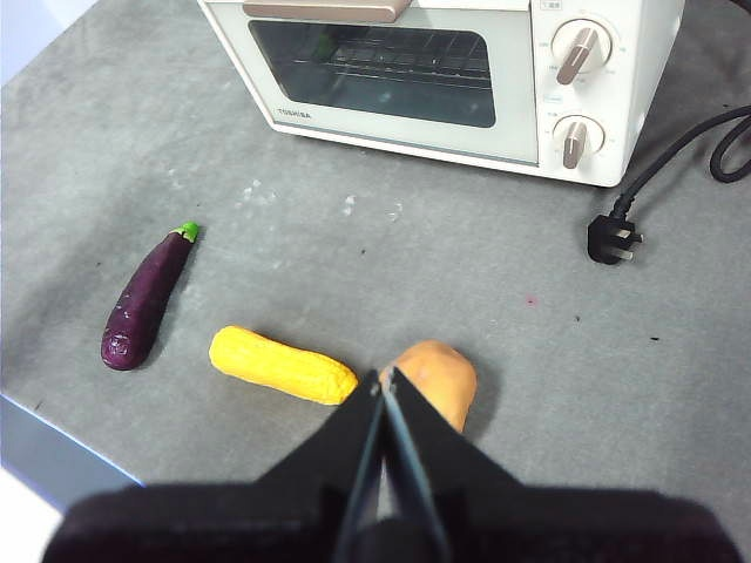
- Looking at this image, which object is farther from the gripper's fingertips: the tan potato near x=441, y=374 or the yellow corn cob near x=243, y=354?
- the yellow corn cob
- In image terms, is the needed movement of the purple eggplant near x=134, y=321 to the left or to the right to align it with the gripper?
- right
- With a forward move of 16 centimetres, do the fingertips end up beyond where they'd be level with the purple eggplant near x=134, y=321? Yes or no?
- no
